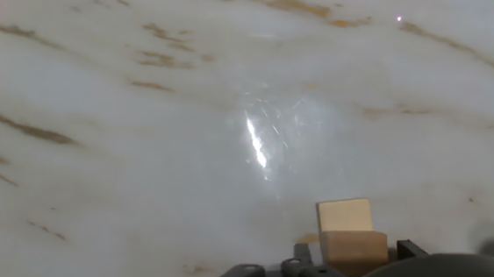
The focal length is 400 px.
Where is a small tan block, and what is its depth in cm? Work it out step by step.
Position in the image: (344, 215)
Endpoints: (318, 219), (370, 214)
Span in the image = √((370 − 318)² + (219 − 214)²) = 52 px
True span ≈ 3.2 cm
Distance from the camera = focal length × true span / span in the image = 400 × 3.2 / 52 = 24.6 cm
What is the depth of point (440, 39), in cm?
26.6
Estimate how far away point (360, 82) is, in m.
0.264
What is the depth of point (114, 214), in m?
0.258
